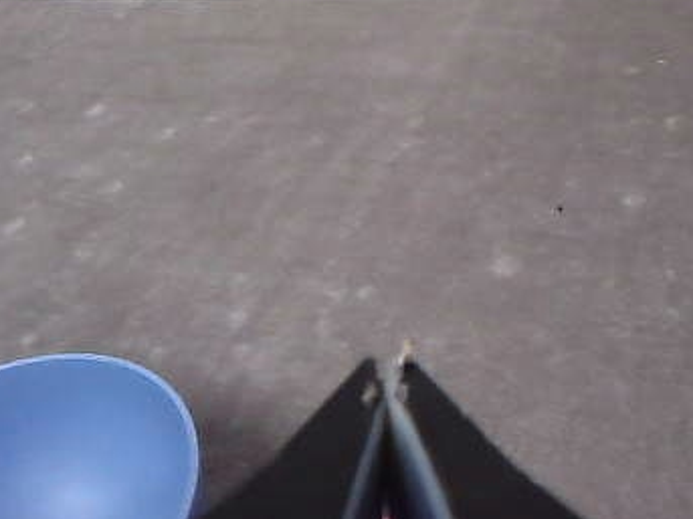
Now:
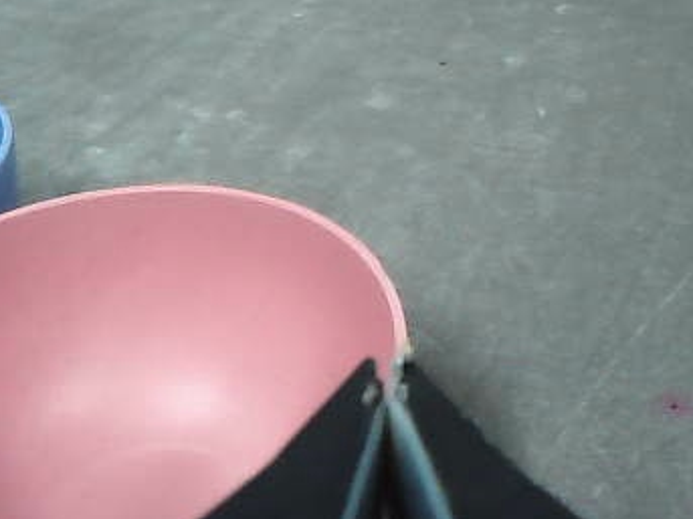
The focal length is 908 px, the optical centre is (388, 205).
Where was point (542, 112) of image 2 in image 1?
[671, 275]
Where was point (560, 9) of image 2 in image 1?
[671, 122]
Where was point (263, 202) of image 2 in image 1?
out of view
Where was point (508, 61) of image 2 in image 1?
[626, 203]
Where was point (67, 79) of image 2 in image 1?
[199, 251]
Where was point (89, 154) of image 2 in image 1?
[237, 354]
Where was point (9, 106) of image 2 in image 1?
[151, 291]
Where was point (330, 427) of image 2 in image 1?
on the gripper
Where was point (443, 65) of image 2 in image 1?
[561, 212]
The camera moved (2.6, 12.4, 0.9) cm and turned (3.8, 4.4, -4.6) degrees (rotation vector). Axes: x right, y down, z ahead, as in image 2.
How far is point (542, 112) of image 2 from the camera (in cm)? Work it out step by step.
Match in image 1: (671, 275)
Lens distortion: small
With the camera's turn undone = (671, 275) rotated by (-3.8, -4.4, 4.6) degrees = (589, 353)
Parallax in y = 353 - 112 = 241 px
Pixels from centre = 353 - 205 = 148 px
Depth = (focal length * move down - pixels from centre * move ahead) / parallax = (908 * 12.4 - 148 * 0.9) / 241 = (11259.2 - 133.2) / 241 = 11126 / 241 = 46.2 cm
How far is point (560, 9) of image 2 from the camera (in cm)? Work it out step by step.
Match in image 1: (671, 122)
Lens distortion: small
With the camera's turn undone = (671, 122) rotated by (-3.8, -4.4, 4.6) degrees = (599, 203)
Parallax in y = 203 - 9 = 194 px
Pixels from centre = 203 - 205 = -2 px
Depth = (focal length * move down - pixels from centre * move ahead) / parallax = (908 * 12.4 - (-2) * 0.9) / 194 = (11259.2 - (-1.8)) / 194 = 11261 / 194 = 58.0 cm
